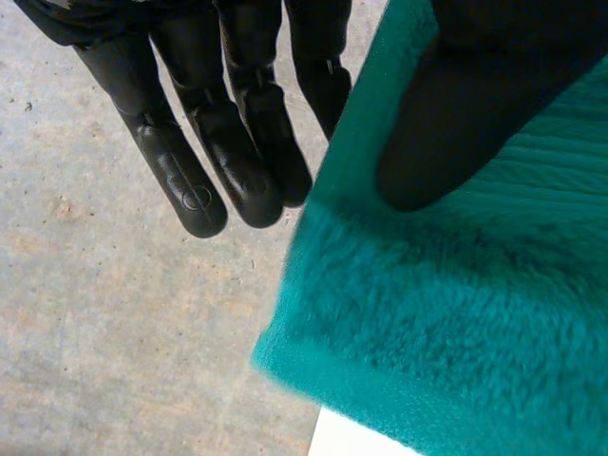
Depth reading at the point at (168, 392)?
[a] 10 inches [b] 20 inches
[b] 20 inches

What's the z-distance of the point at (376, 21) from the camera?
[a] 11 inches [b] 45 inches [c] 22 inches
[c] 22 inches

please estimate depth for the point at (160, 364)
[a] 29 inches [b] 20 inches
[b] 20 inches

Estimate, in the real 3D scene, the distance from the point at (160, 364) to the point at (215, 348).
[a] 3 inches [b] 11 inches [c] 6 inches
[a] 3 inches

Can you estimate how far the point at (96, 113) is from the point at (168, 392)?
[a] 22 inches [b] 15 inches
[b] 15 inches

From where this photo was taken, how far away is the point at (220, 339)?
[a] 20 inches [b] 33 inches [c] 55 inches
[a] 20 inches

